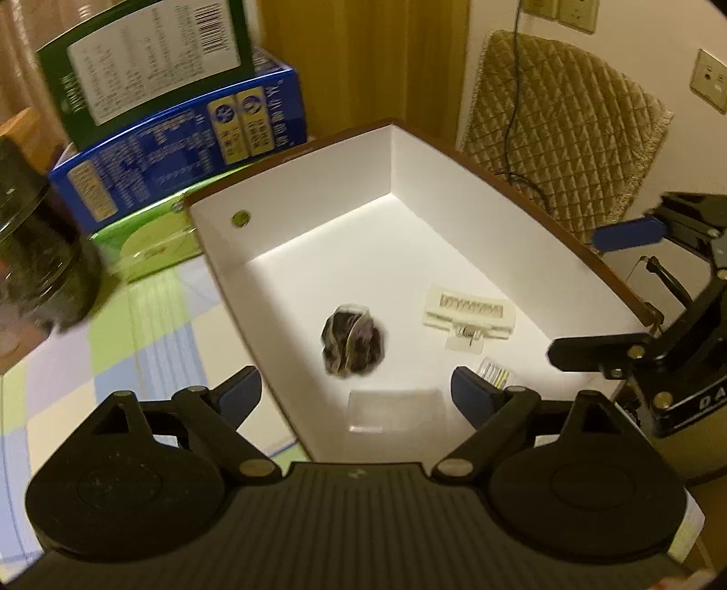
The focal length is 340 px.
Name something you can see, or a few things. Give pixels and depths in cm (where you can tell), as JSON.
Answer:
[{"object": "clear flat case", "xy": [395, 411]}, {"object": "checked tablecloth", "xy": [136, 326], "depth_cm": 33.8}, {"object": "small clear tube", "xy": [495, 376]}, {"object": "cream hair clip", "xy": [470, 313], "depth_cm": 30.0}, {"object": "quilted cushion", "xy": [559, 131], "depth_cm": 53.4}, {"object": "dark scrunchie", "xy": [351, 340], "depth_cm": 26.0}]

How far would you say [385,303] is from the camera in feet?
1.12

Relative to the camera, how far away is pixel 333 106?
1.907 feet

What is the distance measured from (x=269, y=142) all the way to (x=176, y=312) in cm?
21.6

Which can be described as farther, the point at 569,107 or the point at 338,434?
the point at 569,107

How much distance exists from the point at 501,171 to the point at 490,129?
0.10 meters

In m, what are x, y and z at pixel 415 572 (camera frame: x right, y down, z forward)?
(0.009, 0.041, 0.035)

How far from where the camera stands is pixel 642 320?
18.9 cm

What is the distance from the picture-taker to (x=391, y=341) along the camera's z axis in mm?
317

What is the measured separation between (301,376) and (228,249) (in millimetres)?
162

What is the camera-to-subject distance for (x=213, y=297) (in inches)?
14.11

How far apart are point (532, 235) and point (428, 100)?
23.59 inches

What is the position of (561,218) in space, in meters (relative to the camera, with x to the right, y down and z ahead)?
(0.435, -0.150, 0.617)

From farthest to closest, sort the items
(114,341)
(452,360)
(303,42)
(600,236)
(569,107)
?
(569,107), (303,42), (114,341), (452,360), (600,236)

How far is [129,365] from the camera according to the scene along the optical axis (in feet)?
1.01

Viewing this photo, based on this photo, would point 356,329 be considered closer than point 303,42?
Yes

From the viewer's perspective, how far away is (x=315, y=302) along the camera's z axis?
34.7 centimetres

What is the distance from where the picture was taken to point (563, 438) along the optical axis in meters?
0.06
